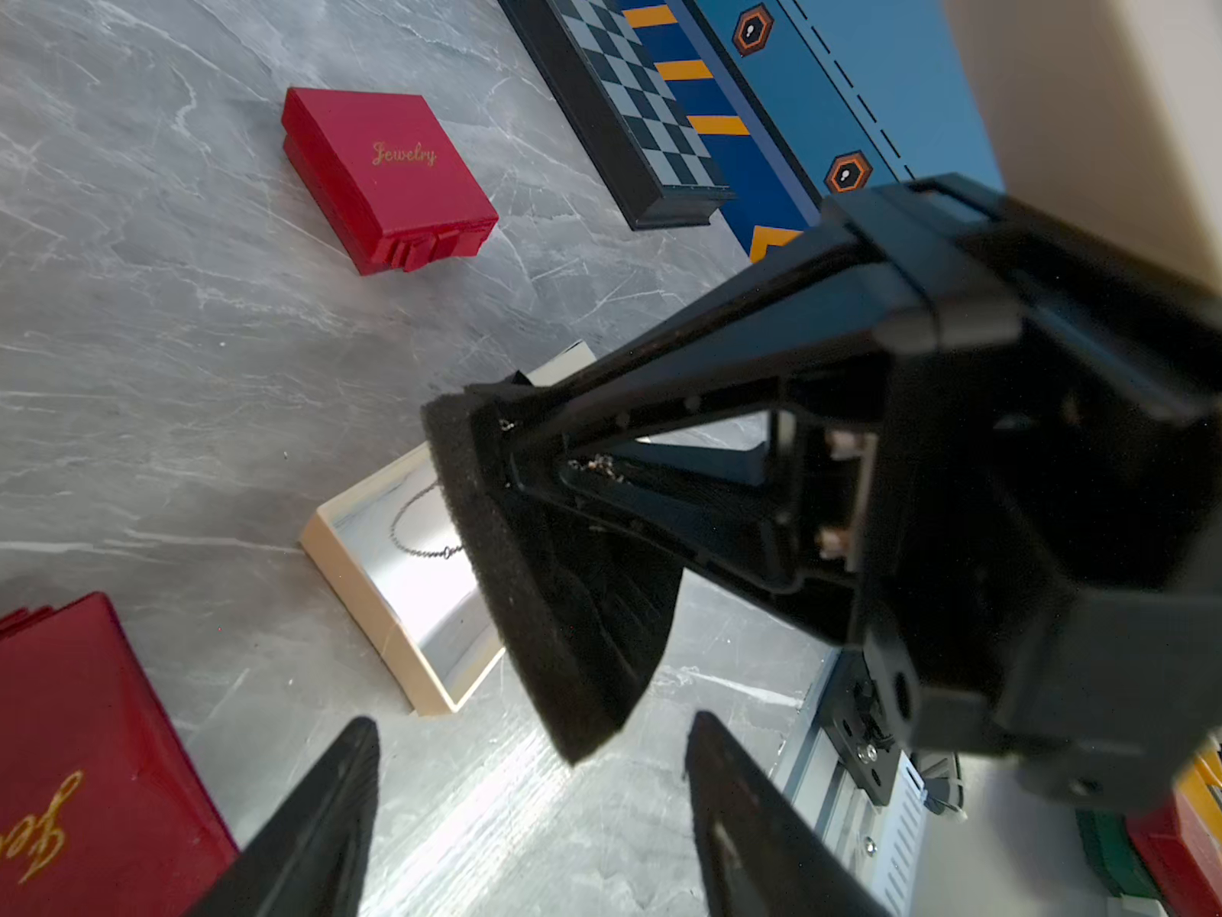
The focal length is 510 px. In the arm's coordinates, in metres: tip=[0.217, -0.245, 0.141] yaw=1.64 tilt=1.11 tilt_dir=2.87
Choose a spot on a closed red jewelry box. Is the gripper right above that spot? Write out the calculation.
Closed red jewelry box: at (388, 176)
Spot straight below the gripper: (336, 757)
Error right in the image ≈ -0.033 m (measured in the arm's xy plane; from this camera angle, the point appears right of the landing spot)
Error up in the image ≈ 0.241 m
Image right, in the arm's axes = (cos(yaw), sin(yaw)) = (cos(1.64), sin(1.64)) = (-0.069, 0.998)
Image up, in the arm's axes = (-sin(yaw), cos(yaw)) = (-0.998, -0.069)
Move = error right * image right + error up * image up = -0.033 * (-0.069, 0.998) + 0.241 * (-0.998, -0.069) = (-0.238, -0.050) m
Target = tip + move = (0.217, -0.245) + (-0.238, -0.050) = (-0.021, -0.295) m
Length of the move = sqrt((-0.238)^2 + (-0.050)^2) = 0.243 m
Lined up (within 0.02 m)? 0.243 >= 0.02, so no
